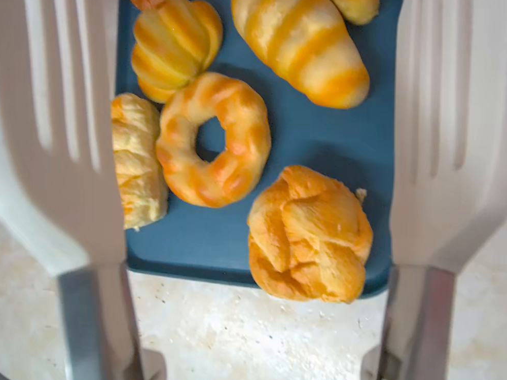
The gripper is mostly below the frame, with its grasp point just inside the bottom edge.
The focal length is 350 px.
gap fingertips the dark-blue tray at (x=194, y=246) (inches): 8.9
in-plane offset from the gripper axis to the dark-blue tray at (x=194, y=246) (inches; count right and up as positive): [-2.5, -4.1]
